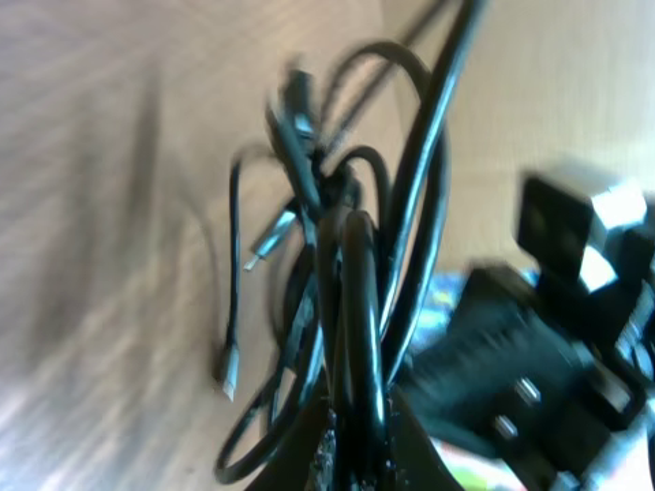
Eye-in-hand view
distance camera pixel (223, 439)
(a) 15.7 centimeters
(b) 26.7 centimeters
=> (b)
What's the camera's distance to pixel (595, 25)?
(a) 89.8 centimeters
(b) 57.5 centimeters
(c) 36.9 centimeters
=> (b)
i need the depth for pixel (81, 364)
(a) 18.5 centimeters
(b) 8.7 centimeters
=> (a)
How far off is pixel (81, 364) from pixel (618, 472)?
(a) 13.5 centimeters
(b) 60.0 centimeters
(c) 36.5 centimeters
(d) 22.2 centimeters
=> (d)
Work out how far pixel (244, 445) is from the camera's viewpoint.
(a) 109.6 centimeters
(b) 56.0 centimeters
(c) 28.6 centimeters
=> (c)
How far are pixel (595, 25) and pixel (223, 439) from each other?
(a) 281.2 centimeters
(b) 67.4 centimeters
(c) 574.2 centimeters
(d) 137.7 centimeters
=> (b)
